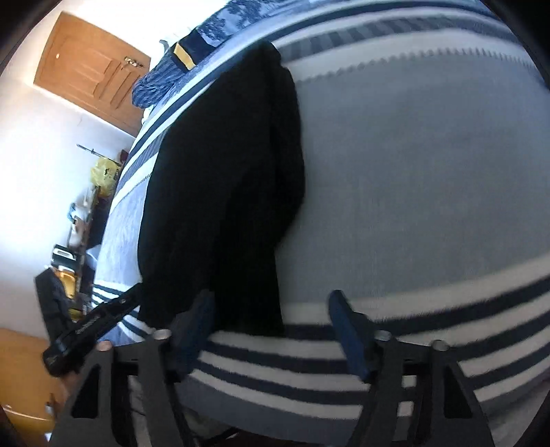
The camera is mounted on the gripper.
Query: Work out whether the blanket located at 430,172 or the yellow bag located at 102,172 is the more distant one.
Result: The yellow bag.
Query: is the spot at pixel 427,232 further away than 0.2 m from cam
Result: No.
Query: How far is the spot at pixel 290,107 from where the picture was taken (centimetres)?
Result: Around 18.2 cm.
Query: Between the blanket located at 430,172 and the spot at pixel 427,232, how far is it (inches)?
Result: Around 1.7 in.
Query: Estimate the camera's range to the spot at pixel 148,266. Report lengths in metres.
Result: Around 0.206 m.
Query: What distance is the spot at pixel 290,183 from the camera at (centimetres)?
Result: Around 15.9 cm.
